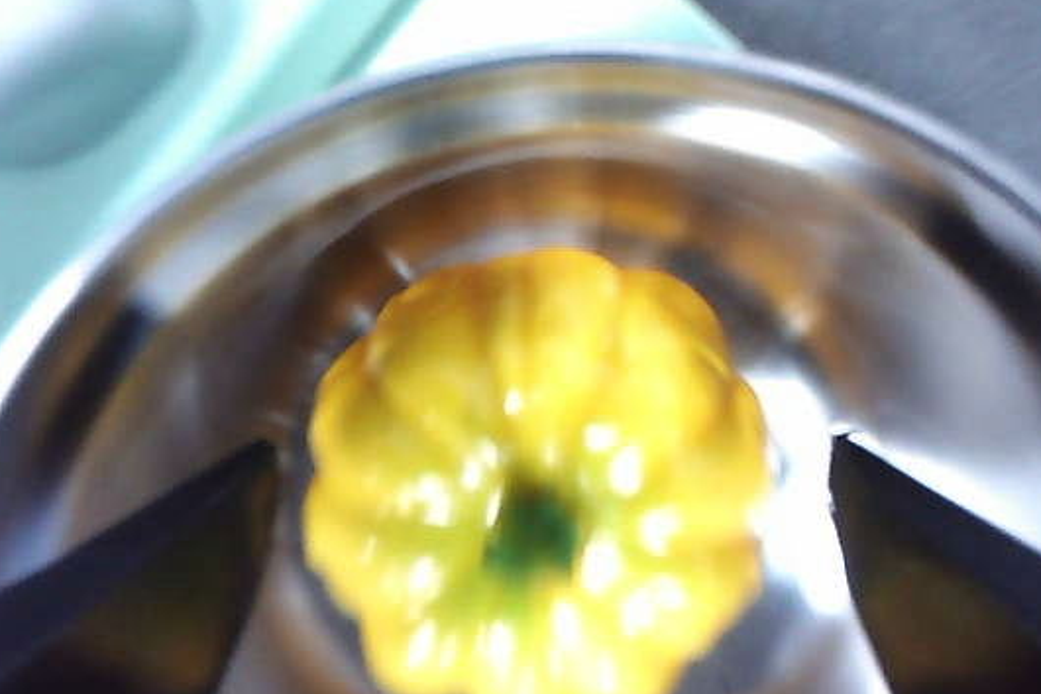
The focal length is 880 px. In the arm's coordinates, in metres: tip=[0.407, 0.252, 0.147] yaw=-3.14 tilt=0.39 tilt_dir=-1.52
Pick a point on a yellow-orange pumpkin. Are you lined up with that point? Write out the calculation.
Yellow-orange pumpkin: pixel (535, 474)
Going straight down, the gripper lands at: (557, 458)
Error right in the picture: about -0.003 m
Error up in the picture: about -0.002 m
Picture right, in the arm's axes = (cos(yaw), sin(yaw)) = (cos(-3.14), sin(-3.14)) = (-1.000, -0.002)
Picture up, in the arm's axes = (-sin(yaw), cos(yaw)) = (0.002, -1.000)
Move = error right * picture right + error up * picture up = -0.003 * (-1.000, -0.002) + (-0.002) * (0.002, -1.000) = (0.003, 0.002) m
Target = tip + move = (0.407, 0.252) + (0.003, 0.002) = (0.410, 0.254) m
Length of the move = sqrt(0.003^2 + 0.002^2) = 0.004 m
Lined up (within 0.02 m)? 0.004 < 0.02, so yes
